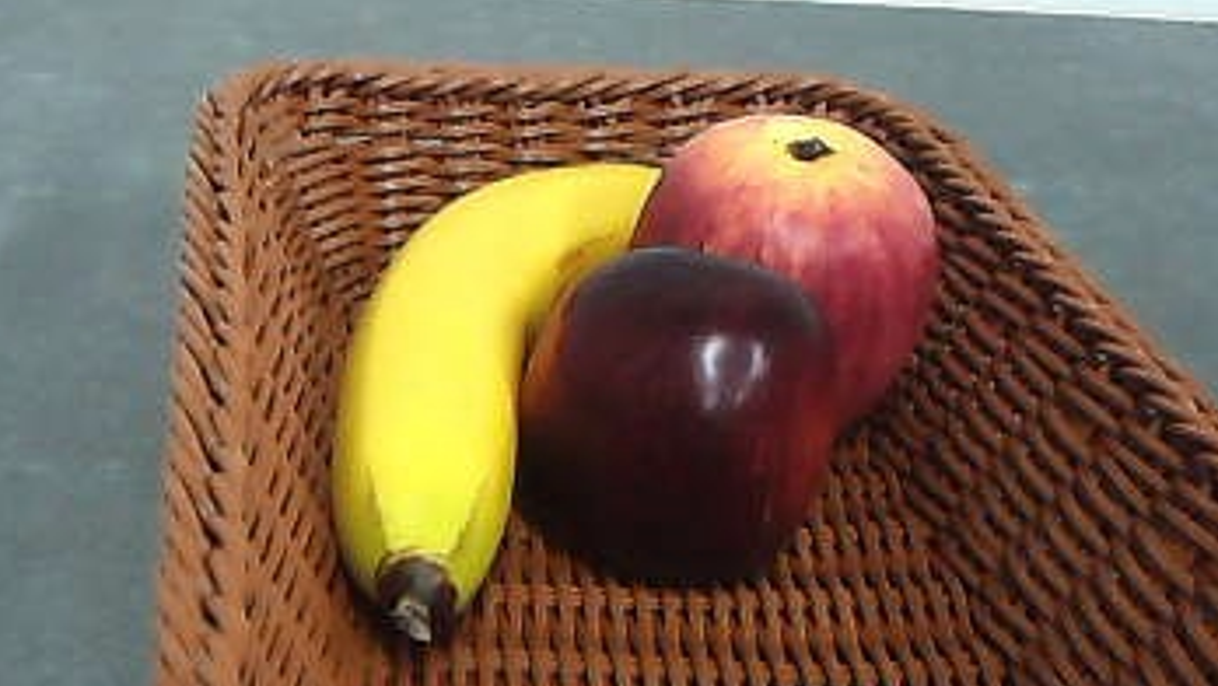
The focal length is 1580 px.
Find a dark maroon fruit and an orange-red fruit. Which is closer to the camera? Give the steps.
Dark maroon fruit: at (687, 414), depth ≈ 30.5 cm
Orange-red fruit: at (810, 225), depth ≈ 34.1 cm
Compare the depths: 30.5 < 34.1
Answer: dark maroon fruit
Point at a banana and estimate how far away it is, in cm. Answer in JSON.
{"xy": [456, 386], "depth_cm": 32.1}
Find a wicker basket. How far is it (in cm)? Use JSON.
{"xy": [1195, 652], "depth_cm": 27.5}
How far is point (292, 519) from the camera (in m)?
0.29
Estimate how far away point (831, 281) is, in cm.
33.9
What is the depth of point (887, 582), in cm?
33.8
